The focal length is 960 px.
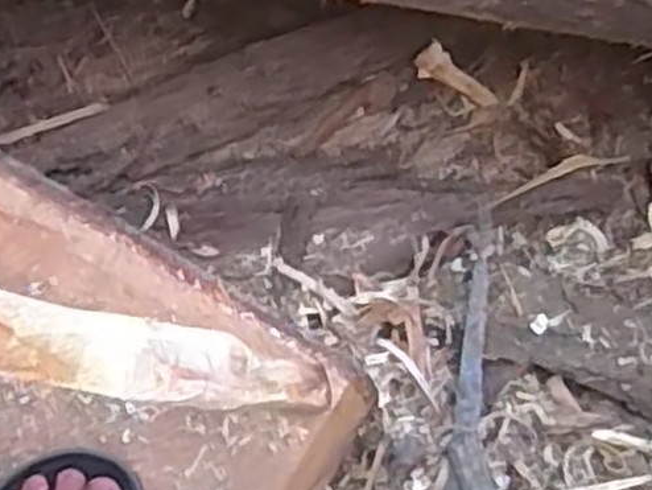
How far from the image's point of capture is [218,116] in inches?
36.56

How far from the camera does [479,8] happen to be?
709mm

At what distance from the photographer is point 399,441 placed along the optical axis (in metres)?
0.80

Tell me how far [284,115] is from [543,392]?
361 millimetres

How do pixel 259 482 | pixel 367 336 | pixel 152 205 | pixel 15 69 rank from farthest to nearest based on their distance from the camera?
pixel 15 69 > pixel 152 205 > pixel 367 336 > pixel 259 482

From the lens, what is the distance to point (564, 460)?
0.79m

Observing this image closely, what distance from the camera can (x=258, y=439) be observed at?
0.63m

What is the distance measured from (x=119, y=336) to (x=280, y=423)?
0.24m

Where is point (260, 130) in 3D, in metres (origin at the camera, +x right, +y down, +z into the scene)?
(-0.063, -0.111, 0.941)

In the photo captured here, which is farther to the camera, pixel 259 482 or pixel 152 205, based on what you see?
pixel 152 205

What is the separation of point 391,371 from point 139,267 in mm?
253

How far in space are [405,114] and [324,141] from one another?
0.275 feet

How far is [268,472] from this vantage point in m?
0.63

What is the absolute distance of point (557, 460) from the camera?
2.577 feet

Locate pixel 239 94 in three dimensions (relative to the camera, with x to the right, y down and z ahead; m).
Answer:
(-0.082, -0.143, 0.926)

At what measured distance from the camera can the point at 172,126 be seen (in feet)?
3.02

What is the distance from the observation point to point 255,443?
24.88 inches

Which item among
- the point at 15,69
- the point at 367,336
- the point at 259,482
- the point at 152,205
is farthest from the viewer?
the point at 15,69

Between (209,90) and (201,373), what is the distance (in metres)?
0.50

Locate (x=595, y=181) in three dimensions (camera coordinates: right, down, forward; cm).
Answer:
(24.7, -5.8, 86.7)

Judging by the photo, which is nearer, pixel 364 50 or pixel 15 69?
pixel 364 50
